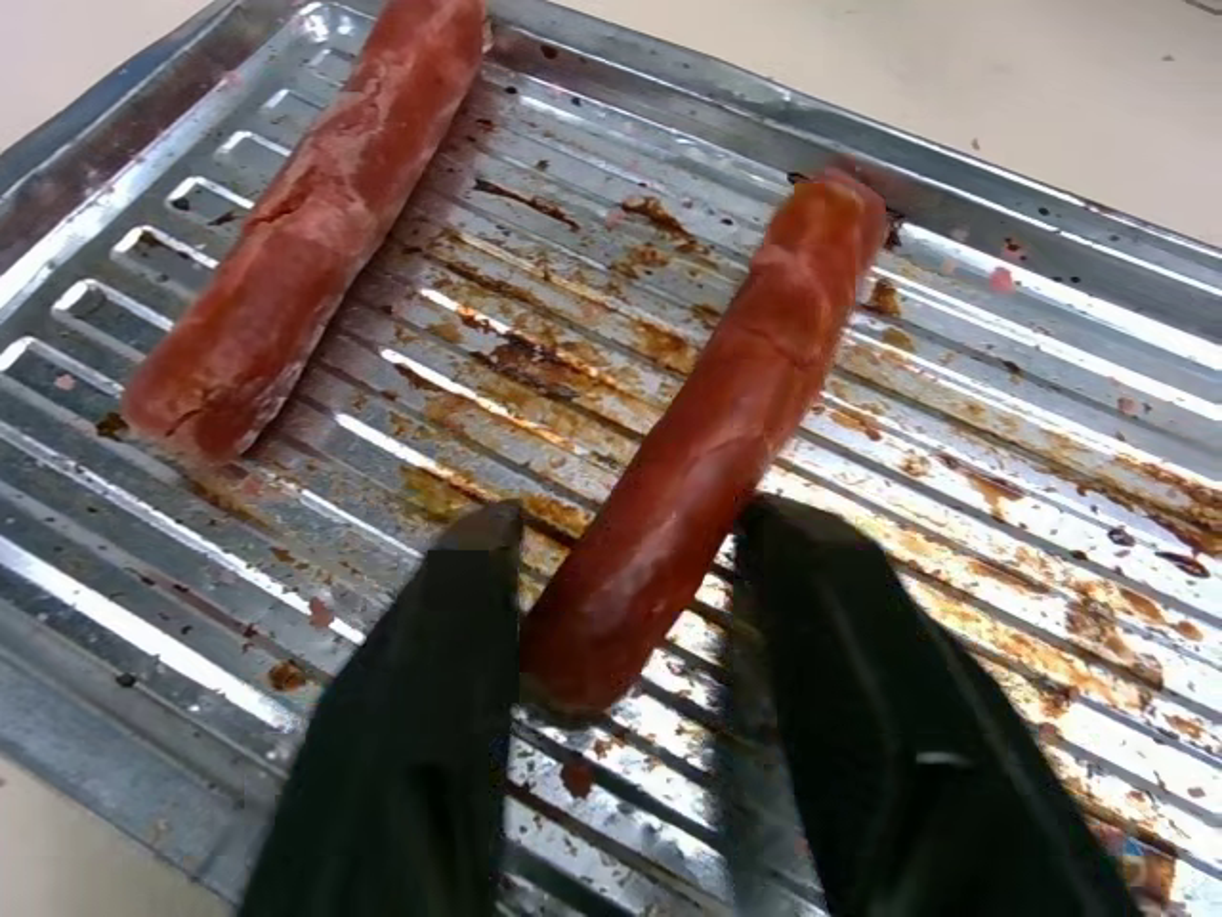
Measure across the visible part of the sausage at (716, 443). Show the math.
Real size ≈ 1.6 cm
Opposite edges: (667, 413), (765, 473)
Size in the image = √((765 - 667)² + (473 - 413)²) = 115 px
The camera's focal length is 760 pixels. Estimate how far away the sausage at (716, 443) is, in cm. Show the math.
Distance = focal length × real size / size in the image = 760 × 1.6 / 115 = 10.6 cm
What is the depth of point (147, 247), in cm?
12.6
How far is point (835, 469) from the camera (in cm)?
11.1
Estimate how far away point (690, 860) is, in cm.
8.9
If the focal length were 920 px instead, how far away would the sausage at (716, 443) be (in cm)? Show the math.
Distance = focal length × real size / size in the image = 920 × 1.6 / 115 = 12.8 cm
